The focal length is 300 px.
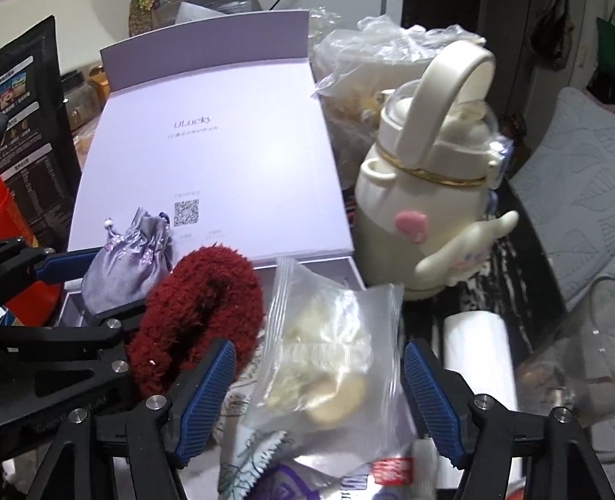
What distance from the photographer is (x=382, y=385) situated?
0.130m

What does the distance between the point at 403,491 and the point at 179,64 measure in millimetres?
378

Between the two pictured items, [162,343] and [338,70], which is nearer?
[162,343]

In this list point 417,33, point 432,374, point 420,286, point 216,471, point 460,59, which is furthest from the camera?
point 417,33

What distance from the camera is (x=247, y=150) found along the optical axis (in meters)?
0.216

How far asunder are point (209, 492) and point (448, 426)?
0.157 meters

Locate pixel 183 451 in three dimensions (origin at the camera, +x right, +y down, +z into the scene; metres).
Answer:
(-0.034, 0.053, 0.061)

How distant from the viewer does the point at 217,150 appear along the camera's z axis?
215 millimetres

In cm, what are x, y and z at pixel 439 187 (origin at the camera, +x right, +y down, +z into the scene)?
(7.6, -3.7, 15.6)

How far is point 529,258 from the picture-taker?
27.5cm

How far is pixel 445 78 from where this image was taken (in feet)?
0.367

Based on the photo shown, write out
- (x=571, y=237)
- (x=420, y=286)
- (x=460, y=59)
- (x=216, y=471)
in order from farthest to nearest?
(x=571, y=237)
(x=420, y=286)
(x=216, y=471)
(x=460, y=59)

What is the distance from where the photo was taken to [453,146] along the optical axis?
0.457ft

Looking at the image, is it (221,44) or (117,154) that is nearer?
(117,154)

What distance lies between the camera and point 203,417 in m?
0.079

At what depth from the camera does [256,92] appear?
0.240m

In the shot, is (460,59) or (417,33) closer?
(460,59)

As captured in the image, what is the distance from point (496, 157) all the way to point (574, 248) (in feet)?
1.570

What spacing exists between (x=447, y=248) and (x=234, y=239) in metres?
0.136

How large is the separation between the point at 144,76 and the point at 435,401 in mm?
356

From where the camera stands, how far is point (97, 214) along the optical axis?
19.2 cm

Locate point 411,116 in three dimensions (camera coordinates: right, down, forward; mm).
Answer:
(52, -69, 133)

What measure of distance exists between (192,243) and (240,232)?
34mm
